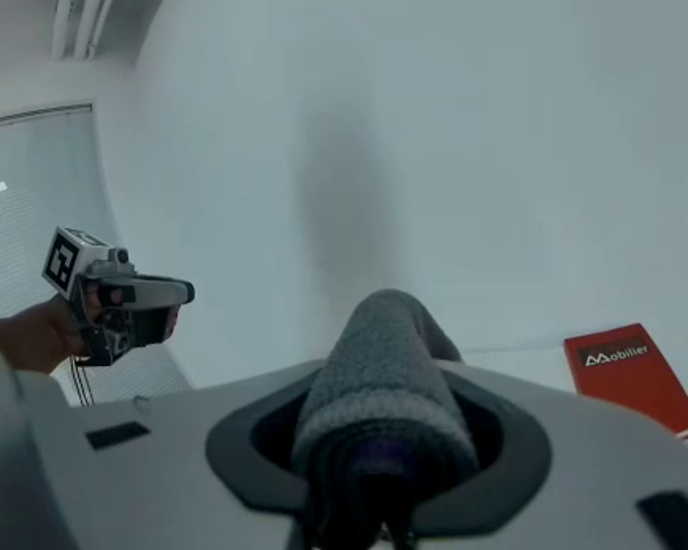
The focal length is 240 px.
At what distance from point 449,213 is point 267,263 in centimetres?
58.1

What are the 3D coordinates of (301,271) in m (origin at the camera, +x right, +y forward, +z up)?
(-0.122, 0.699, 0.008)

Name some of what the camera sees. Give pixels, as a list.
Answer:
- cloth (384, 385)

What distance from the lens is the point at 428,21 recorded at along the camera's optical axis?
10.56 inches

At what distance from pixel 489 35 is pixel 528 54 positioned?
0.075 m

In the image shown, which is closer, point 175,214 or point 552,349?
point 552,349

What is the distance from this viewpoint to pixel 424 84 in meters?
0.332

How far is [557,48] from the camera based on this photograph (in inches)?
7.09

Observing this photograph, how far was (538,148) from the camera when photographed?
276 mm

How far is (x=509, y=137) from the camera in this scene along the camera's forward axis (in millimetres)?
295

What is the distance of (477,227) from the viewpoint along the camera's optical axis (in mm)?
395

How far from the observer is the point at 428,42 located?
11.36 inches

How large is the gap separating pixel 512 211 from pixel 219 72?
92.6 centimetres

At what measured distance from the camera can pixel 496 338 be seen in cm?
46.7

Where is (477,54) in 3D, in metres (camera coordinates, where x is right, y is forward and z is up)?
(0.213, 0.257, 0.365)

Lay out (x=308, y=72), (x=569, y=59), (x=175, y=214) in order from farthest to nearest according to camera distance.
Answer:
(x=175, y=214), (x=308, y=72), (x=569, y=59)

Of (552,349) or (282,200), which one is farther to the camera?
(282,200)

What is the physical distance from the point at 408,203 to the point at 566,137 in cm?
31.6
